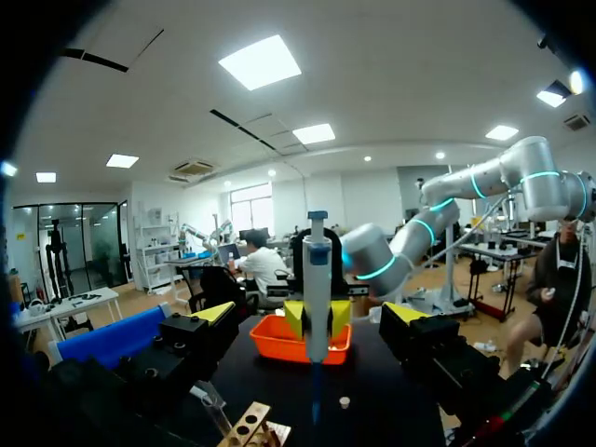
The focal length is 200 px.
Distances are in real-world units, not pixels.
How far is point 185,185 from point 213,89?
392.8 centimetres

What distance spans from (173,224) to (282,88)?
4.198 meters

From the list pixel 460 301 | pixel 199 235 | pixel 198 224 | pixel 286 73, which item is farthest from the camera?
pixel 198 224

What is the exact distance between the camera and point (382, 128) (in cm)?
280.2

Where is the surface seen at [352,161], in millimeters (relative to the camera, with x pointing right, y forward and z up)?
(1056, 4367, 1680)

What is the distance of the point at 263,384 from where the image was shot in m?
0.395

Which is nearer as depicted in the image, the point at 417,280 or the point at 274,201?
the point at 417,280

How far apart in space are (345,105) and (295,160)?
201.6 centimetres

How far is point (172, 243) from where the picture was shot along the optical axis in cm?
407.5

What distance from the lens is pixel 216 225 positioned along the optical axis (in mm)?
2998

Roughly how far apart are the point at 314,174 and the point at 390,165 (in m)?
2.125

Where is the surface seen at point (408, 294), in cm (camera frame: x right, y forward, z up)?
(131.9, 226.6, -81.0)

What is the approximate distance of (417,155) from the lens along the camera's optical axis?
377.2cm

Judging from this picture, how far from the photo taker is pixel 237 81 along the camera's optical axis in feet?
4.734

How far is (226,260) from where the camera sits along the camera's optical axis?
7.170 feet

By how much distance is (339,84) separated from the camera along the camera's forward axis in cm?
168.9

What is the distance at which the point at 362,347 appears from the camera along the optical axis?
0.533 metres

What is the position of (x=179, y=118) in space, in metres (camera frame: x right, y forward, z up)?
(-1.583, 1.754, 1.411)

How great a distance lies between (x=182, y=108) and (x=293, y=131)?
1716 mm

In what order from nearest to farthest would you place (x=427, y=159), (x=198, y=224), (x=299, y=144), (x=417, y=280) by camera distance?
(x=417, y=280), (x=299, y=144), (x=427, y=159), (x=198, y=224)

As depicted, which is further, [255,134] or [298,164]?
[298,164]

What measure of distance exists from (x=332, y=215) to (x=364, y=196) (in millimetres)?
1009

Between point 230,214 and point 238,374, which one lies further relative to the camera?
point 230,214
